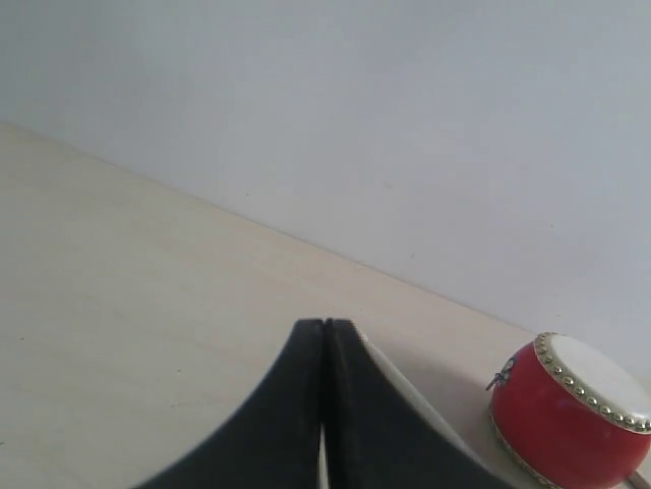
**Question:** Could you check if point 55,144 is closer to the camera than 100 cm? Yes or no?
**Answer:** yes

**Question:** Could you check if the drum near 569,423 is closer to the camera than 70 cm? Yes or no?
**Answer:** yes

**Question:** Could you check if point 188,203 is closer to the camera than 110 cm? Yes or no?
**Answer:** yes

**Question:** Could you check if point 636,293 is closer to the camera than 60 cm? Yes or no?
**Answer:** no

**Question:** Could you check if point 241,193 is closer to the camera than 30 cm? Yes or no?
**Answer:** no

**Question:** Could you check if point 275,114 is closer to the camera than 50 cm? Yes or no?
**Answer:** no

